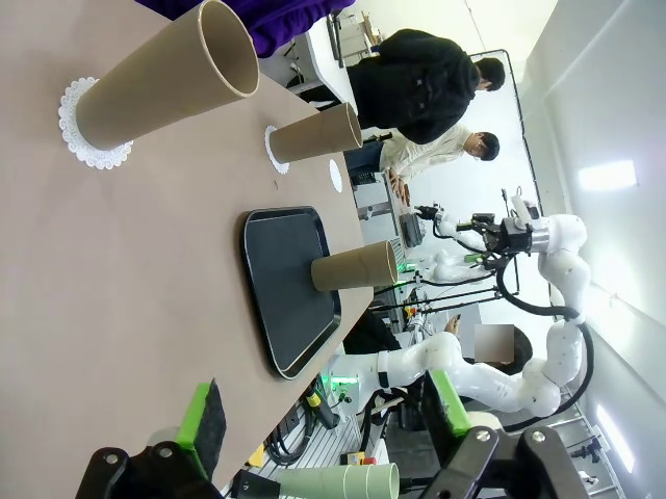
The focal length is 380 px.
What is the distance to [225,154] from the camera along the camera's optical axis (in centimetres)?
51.8

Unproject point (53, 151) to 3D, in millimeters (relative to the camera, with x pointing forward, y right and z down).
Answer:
(246, -231, -85)

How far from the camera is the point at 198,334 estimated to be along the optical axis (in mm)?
394

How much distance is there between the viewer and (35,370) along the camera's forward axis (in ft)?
0.663

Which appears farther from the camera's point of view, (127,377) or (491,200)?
(491,200)

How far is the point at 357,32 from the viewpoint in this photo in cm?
369.8

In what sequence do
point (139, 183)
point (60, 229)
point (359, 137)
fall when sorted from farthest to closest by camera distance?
point (359, 137) > point (139, 183) > point (60, 229)

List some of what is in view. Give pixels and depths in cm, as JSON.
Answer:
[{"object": "cups", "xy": [168, 78], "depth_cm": 23.0}]

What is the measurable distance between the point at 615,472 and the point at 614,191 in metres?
2.568

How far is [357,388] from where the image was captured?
41.62 inches

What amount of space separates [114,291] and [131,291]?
20 mm

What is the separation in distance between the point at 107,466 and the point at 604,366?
440.1 centimetres

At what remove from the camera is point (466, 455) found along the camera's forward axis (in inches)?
3.17

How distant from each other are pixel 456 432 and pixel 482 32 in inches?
194.83

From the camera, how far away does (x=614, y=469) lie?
236.3cm

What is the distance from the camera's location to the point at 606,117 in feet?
7.647

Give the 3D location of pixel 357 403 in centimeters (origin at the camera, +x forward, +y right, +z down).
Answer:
(108.1, 8.2, 45.7)

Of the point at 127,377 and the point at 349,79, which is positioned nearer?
the point at 127,377
